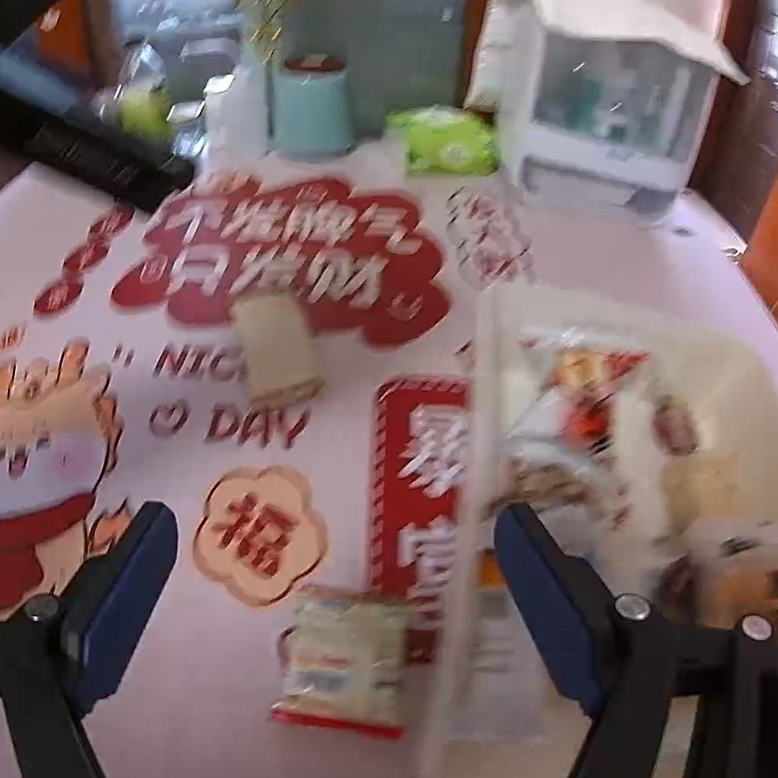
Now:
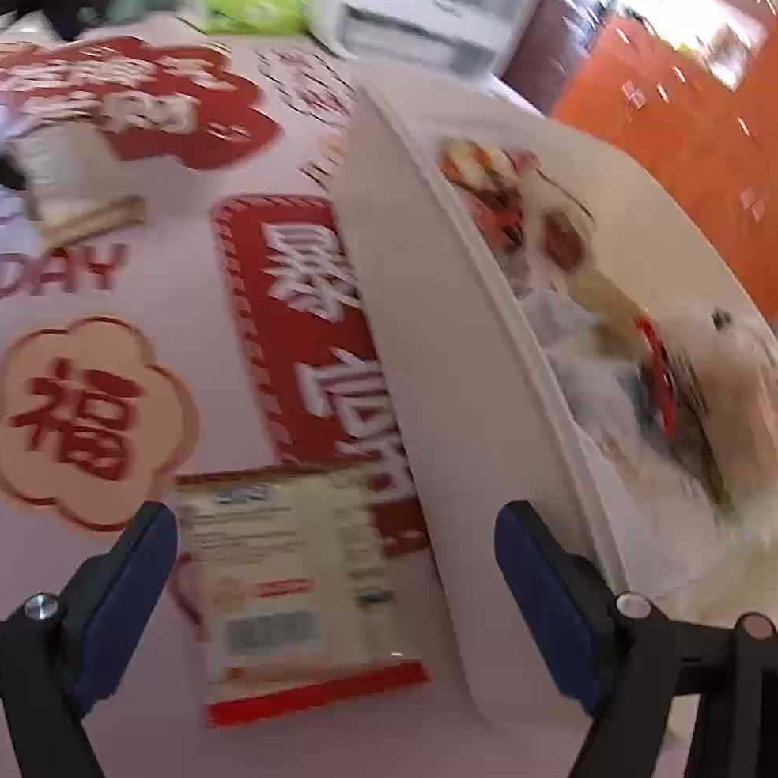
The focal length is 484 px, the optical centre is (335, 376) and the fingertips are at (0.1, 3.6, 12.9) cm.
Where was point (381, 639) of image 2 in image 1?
[380, 706]
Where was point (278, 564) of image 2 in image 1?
[338, 648]
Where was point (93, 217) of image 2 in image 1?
[285, 391]
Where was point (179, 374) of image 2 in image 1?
[323, 518]
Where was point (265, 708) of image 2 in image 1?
[302, 719]
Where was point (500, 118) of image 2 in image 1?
[613, 316]
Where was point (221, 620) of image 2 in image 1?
[296, 669]
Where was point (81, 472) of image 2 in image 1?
[248, 567]
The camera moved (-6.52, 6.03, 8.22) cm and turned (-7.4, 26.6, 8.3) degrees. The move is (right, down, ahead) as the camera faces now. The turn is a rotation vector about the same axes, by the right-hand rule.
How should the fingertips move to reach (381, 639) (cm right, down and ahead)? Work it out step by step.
In image 1: (380, 706)
Lens distortion: too large to triangulate
Depth by eye ≈ 12.6 cm
Right of the camera ≈ 1.3 cm
Down from the camera ≈ 7.7 cm
Offset = (right, down, depth) - fingertips = (1.3, 7.7, 12.6) - (0.1, 3.6, 12.9) = (1.2, 4.1, -0.3) cm
Between the fingers? no
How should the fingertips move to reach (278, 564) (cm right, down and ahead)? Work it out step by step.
In image 1: (338, 648)
Lens distortion: too large to triangulate
Depth by eye ≈ 13.1 cm
Right of the camera ≈ -1.6 cm
Down from the camera ≈ 5.4 cm
Offset = (right, down, depth) - fingertips = (-1.6, 5.4, 13.1) - (0.1, 3.6, 12.9) = (-1.7, 1.8, 0.2) cm
Between the fingers? maybe
